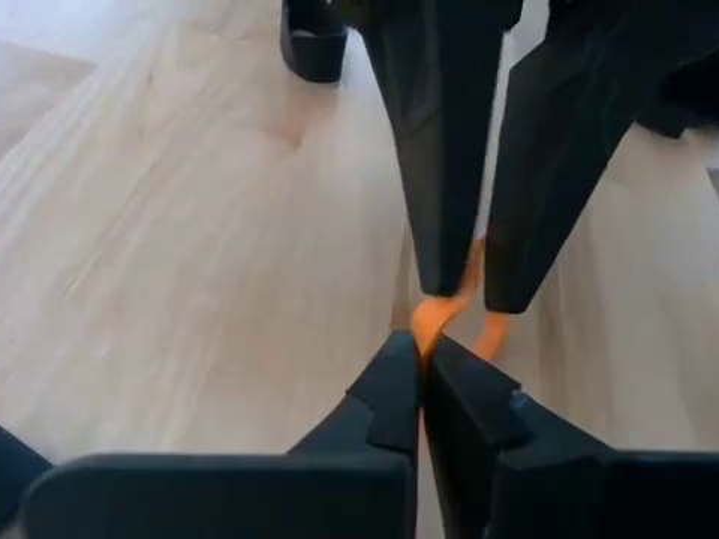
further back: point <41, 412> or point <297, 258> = point <297, 258>
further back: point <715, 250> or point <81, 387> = point <715, 250>
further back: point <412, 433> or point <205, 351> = point <205, 351>
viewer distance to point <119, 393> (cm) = 12.3
